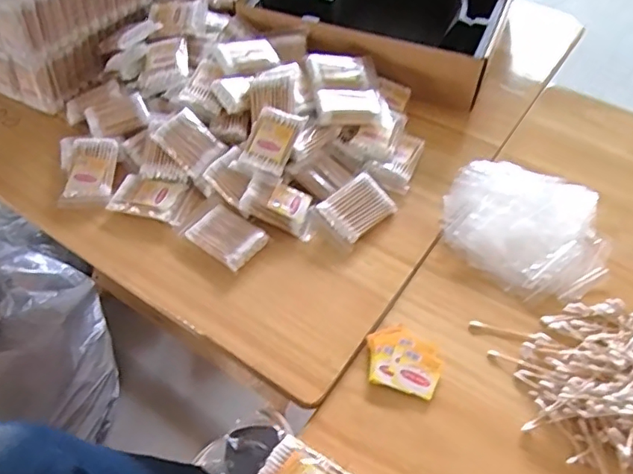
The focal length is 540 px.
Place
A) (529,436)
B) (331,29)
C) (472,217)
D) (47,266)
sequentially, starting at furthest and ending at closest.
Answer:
(47,266) > (331,29) > (472,217) > (529,436)

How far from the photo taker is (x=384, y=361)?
0.514m

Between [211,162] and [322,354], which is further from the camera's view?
[211,162]

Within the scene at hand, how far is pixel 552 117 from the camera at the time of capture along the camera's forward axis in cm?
75.5

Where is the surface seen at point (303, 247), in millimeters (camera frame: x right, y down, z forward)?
(-15, 11, 600)

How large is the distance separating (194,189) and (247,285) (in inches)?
6.04

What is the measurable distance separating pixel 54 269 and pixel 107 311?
13.5 centimetres

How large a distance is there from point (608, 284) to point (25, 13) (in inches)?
29.27

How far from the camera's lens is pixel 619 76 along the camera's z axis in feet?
5.795

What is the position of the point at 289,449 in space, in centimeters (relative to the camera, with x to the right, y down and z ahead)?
(-2.4, 18.5, 46.3)

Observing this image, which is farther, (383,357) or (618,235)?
(618,235)

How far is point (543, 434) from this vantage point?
482mm

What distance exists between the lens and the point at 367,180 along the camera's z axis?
24.71 inches

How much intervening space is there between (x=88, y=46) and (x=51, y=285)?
19.67 inches

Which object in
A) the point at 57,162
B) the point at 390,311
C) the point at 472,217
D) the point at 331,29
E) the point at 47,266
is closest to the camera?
the point at 390,311

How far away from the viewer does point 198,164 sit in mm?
635

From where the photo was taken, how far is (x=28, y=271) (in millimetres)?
1021

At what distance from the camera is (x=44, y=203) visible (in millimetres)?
633

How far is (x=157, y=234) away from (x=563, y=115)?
569 millimetres

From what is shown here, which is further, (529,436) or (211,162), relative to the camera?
(211,162)

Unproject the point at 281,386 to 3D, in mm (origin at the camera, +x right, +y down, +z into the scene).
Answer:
(-33, 141, 502)

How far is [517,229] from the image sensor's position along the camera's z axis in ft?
1.972

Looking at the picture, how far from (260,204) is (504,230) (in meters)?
0.272
